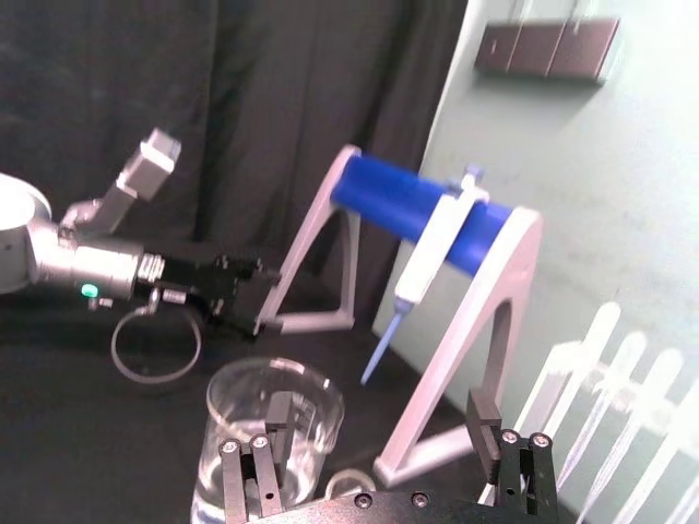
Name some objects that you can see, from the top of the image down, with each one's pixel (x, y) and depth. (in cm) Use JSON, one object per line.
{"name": "brown switch box", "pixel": [536, 45], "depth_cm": 76.7}
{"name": "brown switch box", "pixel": [582, 50], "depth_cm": 70.1}
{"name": "brown switch box", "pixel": [495, 54], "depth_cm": 83.8}
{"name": "white pipette", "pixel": [451, 211], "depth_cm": 39.9}
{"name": "blue pipette stand", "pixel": [497, 245], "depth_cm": 37.5}
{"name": "clear plastic tube", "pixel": [630, 352], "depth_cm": 30.4}
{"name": "clear plastic tube", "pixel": [664, 370], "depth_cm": 28.9}
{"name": "clear glass beaker", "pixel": [238, 396], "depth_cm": 32.7}

